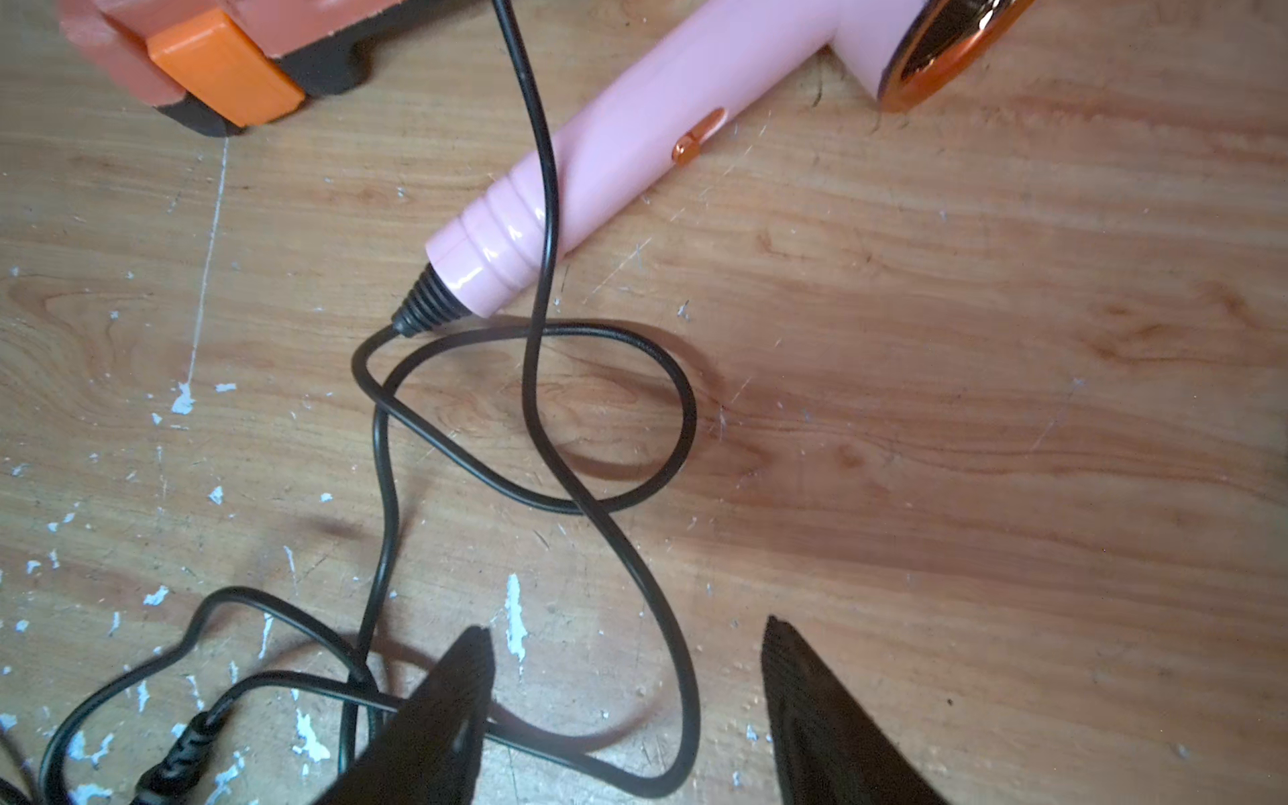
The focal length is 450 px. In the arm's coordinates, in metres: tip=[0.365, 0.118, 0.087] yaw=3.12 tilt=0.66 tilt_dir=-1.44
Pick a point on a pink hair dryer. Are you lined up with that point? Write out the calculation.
Pink hair dryer: pixel (905, 43)
Going straight down, the gripper lands at: (655, 581)
Error right in the picture ≈ 0.081 m
Error up in the picture ≈ 0.158 m
Picture right, in the arm's axes = (cos(yaw), sin(yaw)) = (cos(3.12), sin(3.12)) = (-1.000, 0.022)
Picture up, in the arm's axes = (-sin(yaw), cos(yaw)) = (-0.022, -1.000)
Move = error right × picture right + error up × picture up = 0.081 × (-1.000, 0.022) + 0.158 × (-0.022, -1.000) = (-0.084, -0.156) m
New position = tip + move = (0.365, 0.118) + (-0.084, -0.156) = (0.281, -0.038) m
Distance to move = √((-0.084)² + (-0.156)²) = 0.177 m
Lined up (within 0.02 m)? 0.177 ≥ 0.02, so no
